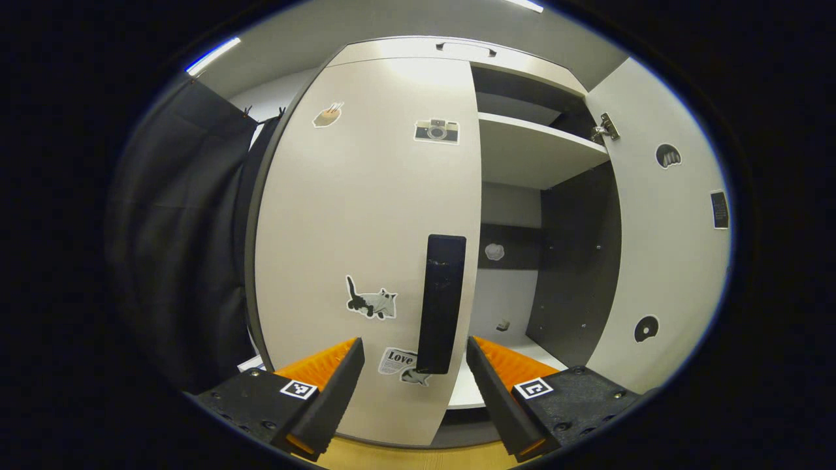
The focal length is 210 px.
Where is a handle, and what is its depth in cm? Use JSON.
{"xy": [445, 245], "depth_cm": 16.0}
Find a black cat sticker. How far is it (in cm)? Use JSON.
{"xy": [369, 304], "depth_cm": 19.5}
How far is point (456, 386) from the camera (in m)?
0.257
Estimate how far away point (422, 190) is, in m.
0.200
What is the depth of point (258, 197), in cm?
20.5
